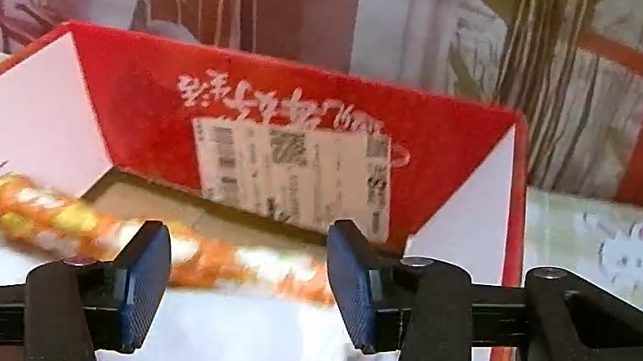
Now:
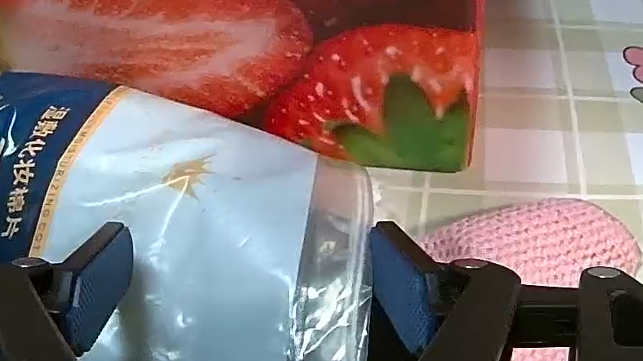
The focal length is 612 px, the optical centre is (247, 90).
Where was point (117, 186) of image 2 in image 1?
out of view
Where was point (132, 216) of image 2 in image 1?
out of view
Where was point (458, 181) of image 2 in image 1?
out of view
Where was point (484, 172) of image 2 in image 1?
out of view
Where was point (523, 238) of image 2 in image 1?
out of view
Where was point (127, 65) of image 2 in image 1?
out of view
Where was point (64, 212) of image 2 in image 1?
out of view
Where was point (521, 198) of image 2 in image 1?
out of view
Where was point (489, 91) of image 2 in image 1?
out of view
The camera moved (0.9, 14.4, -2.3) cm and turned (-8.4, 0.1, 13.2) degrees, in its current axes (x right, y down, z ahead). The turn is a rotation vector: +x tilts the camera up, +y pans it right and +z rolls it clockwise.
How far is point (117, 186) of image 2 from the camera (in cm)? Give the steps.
In image 1: out of view, so can't triangulate
Estimated depth: about 17.0 cm
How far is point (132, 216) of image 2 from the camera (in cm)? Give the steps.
In image 1: out of view, so can't triangulate
Estimated depth: about 16.3 cm
